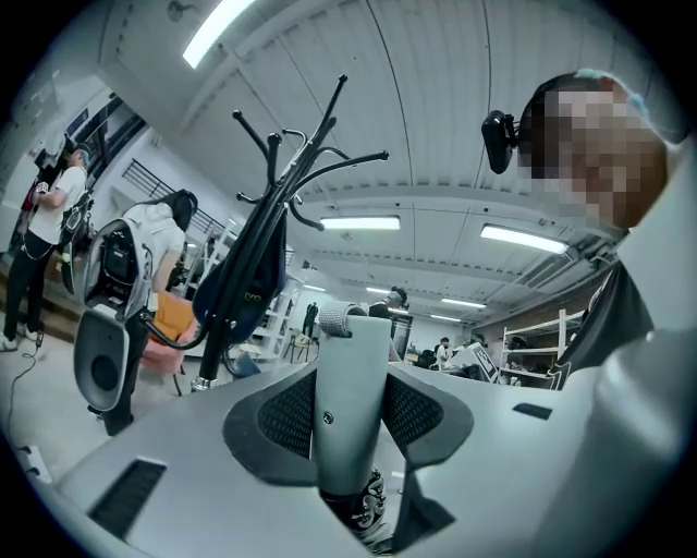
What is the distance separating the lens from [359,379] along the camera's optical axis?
82 mm

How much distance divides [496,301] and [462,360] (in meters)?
5.008

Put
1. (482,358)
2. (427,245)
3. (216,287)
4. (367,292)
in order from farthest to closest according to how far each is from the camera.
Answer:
1. (367,292)
2. (427,245)
3. (216,287)
4. (482,358)

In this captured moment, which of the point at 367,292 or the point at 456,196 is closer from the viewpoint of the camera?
the point at 456,196

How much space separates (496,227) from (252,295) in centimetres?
213.6

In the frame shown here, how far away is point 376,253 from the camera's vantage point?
11.339 feet

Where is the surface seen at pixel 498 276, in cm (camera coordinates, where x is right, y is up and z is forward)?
(294.0, 8.1, 255.0)

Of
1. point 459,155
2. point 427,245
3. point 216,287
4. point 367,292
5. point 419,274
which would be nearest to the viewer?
point 216,287

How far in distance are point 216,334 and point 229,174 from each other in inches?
123.56

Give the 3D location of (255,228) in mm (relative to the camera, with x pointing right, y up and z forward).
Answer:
(-165, 94, 267)

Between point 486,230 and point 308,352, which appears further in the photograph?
point 308,352

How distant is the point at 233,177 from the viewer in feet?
7.038

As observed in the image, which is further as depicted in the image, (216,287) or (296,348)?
(296,348)

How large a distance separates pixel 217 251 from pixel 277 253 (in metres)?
2.092

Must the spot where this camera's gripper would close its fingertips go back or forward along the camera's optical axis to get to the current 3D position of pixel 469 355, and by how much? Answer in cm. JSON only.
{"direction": "forward", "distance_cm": 8.5}

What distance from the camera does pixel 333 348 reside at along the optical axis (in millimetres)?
88

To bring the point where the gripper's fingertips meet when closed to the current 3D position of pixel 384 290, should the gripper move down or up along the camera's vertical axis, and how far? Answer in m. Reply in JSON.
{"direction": "down", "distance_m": 0.202}

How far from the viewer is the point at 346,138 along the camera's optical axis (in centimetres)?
135.9

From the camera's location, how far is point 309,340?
380.3 centimetres

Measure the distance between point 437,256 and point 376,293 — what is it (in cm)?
180.2

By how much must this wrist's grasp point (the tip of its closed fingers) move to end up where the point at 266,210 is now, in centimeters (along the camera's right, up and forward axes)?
(-16.0, 18.4, 16.8)

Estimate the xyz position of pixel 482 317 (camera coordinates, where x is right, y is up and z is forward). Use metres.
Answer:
(3.796, -1.045, 3.791)

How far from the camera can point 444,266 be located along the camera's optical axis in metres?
2.996

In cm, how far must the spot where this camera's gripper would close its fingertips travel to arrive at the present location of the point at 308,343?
404.0

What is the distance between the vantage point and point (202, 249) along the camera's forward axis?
1.943 metres

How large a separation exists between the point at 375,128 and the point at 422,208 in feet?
3.730

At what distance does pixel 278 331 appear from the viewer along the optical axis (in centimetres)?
328.4
